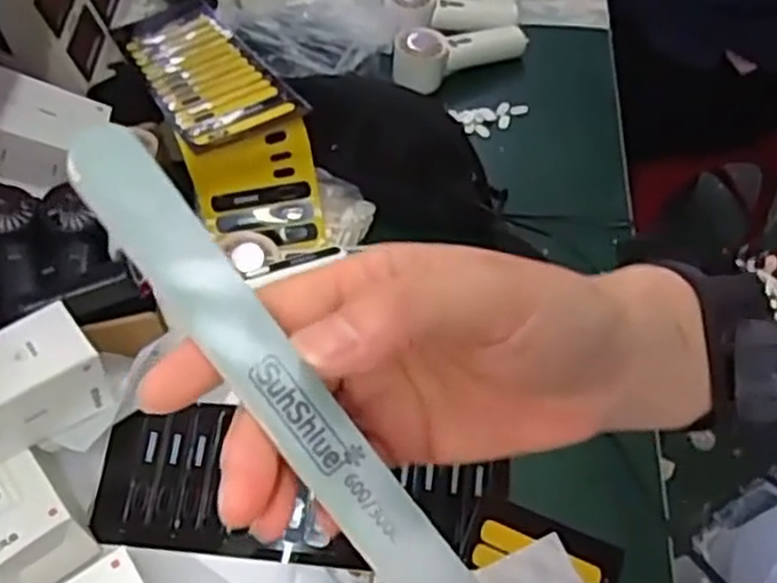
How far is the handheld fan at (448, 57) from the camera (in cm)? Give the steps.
Edge pixels: (392, 59), (522, 55)
Real size ≈ 14.7 cm
Size in the image = sqrt((522 - 392)^2 + (59 - 55)^2) = 130 px
Focal length ≈ 820 px
Distance from the camera = focal length * real size / size in the image = 820 * 14.7 / 130 = 92.7 cm
